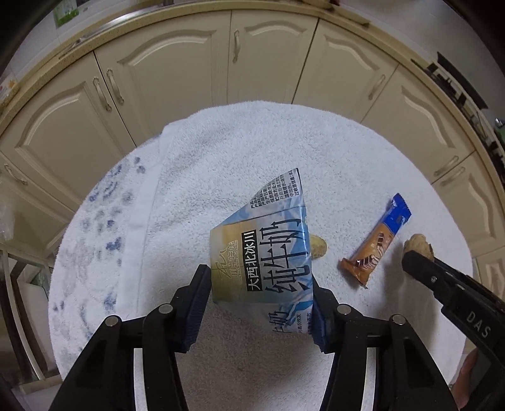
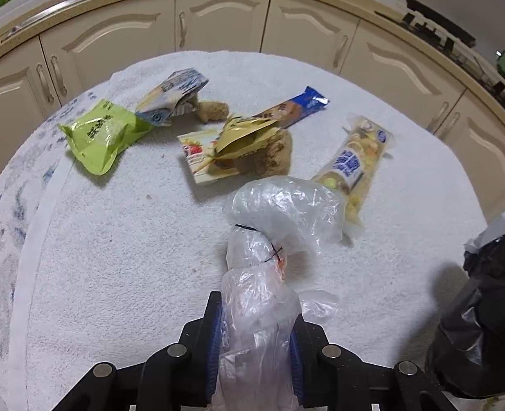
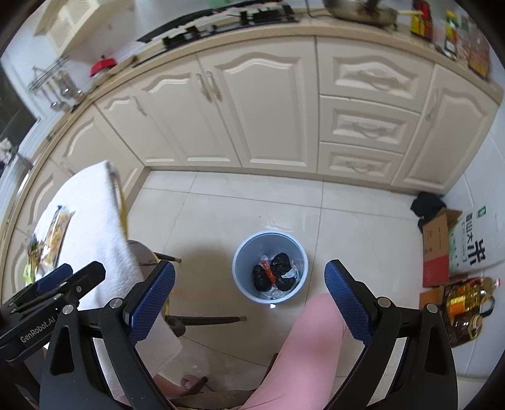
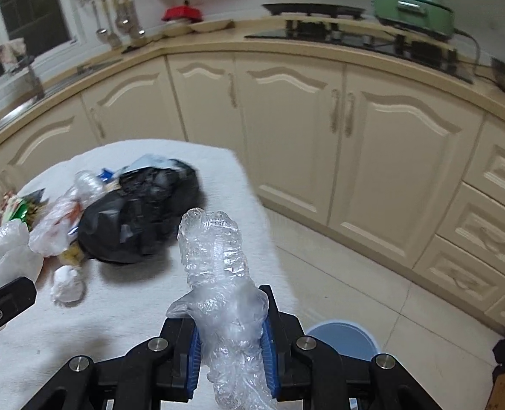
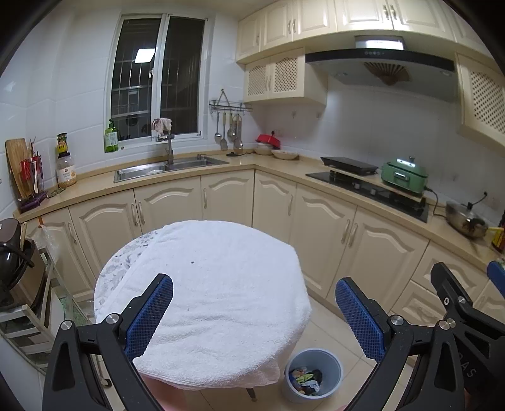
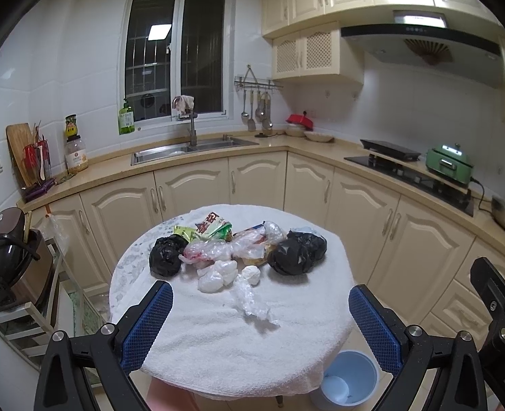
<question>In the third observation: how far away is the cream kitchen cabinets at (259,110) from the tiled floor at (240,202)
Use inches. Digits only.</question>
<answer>19.7</answer>
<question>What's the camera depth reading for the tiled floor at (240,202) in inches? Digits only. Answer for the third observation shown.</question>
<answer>41.0</answer>
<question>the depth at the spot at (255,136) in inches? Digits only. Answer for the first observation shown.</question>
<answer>7.4</answer>
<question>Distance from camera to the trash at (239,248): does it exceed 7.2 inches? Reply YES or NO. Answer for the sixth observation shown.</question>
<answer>YES</answer>
